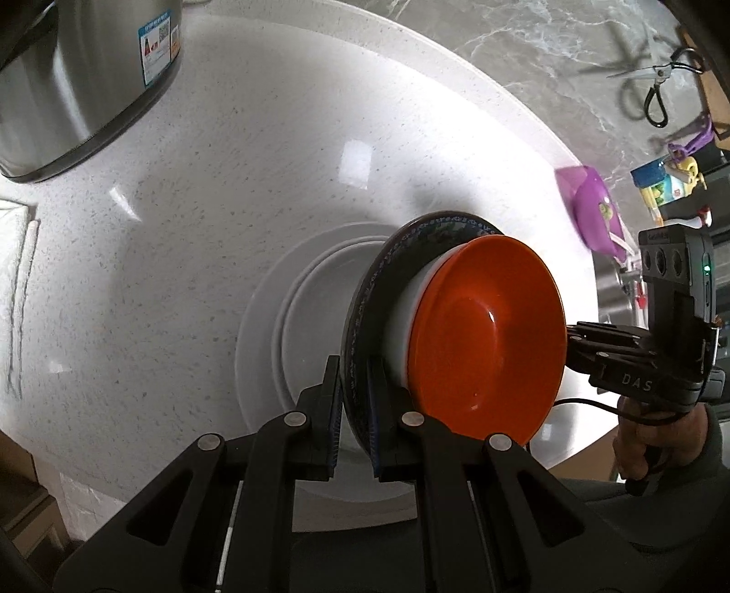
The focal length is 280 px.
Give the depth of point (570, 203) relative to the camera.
0.510 meters
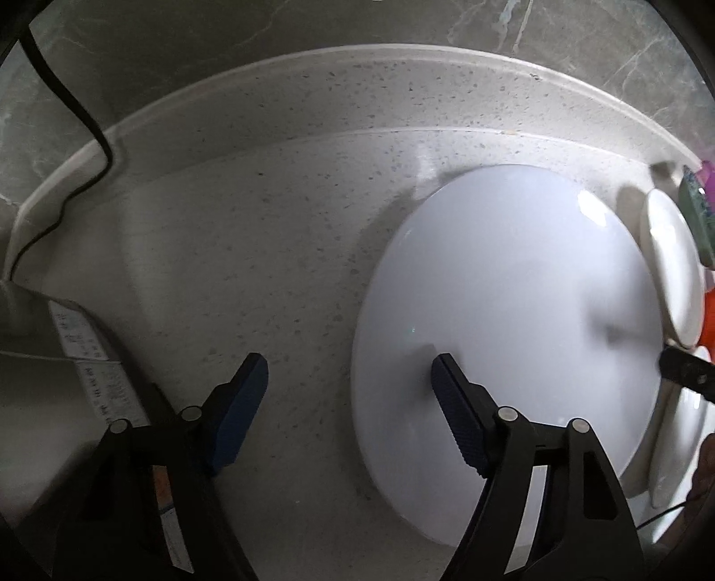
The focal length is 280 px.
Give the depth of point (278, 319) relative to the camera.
0.106 meters
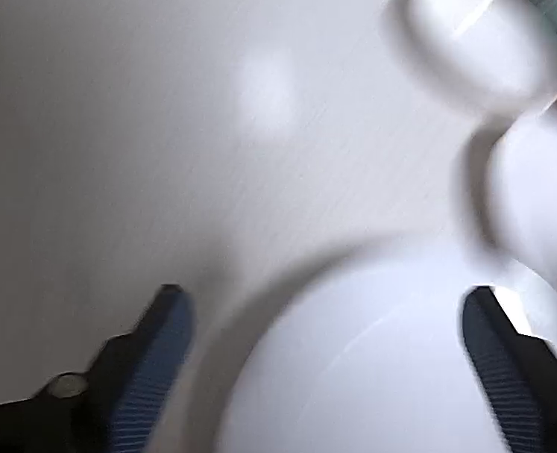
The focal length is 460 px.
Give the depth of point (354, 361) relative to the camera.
0.209 meters
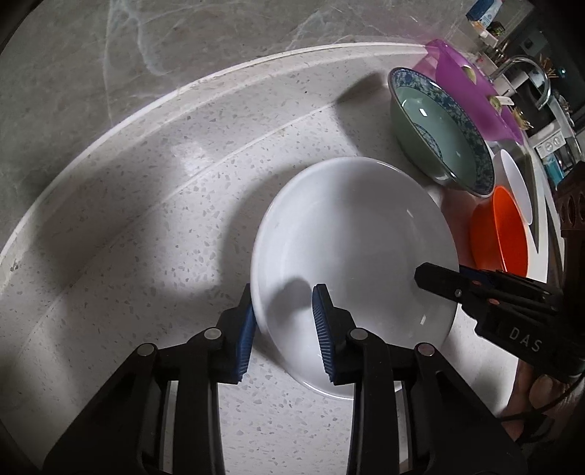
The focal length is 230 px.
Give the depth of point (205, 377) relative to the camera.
0.055 meters
